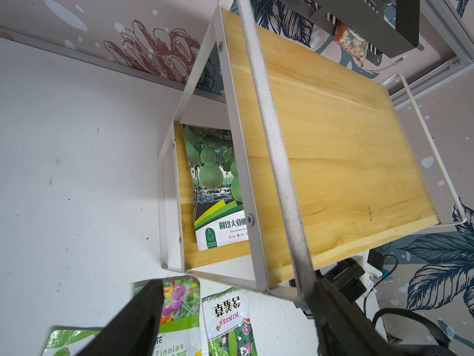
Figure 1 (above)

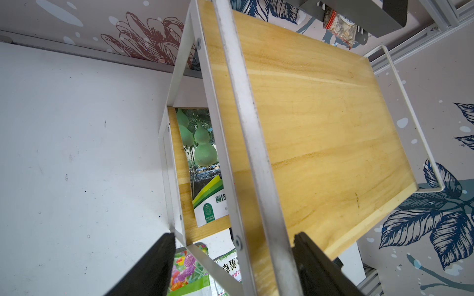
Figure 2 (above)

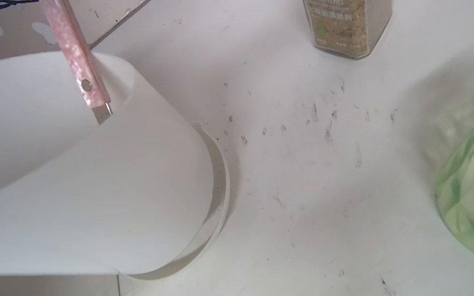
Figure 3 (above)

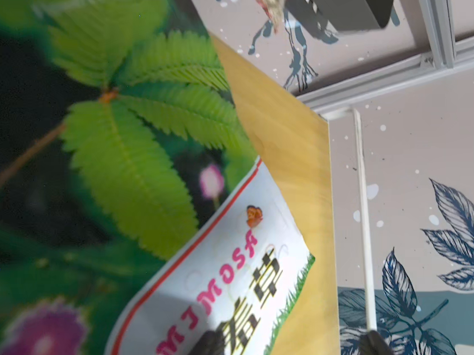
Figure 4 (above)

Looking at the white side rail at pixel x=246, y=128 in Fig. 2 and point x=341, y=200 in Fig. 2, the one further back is point x=341, y=200 in Fig. 2.
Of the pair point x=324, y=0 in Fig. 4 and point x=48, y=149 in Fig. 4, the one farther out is point x=324, y=0 in Fig. 4.
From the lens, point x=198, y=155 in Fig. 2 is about 27 cm away.
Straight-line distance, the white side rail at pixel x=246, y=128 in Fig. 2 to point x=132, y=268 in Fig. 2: 7 cm.
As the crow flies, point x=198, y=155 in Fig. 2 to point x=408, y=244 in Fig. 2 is 82 cm.
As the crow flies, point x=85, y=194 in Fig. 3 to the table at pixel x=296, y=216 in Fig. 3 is 14 cm.
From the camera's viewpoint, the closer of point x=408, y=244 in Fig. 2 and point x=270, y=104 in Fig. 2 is point x=270, y=104 in Fig. 2.
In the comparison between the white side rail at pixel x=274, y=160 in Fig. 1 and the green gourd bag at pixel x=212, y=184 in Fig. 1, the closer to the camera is the white side rail.
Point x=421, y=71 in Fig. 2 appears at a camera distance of 56 cm.
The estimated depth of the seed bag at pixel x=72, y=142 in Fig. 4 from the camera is 8 cm.
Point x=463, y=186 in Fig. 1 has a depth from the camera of 57 cm.
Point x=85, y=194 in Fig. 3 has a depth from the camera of 12 cm.
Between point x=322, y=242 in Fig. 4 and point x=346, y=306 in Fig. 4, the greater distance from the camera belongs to point x=346, y=306 in Fig. 4.
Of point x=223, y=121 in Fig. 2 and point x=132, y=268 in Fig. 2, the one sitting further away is point x=223, y=121 in Fig. 2.
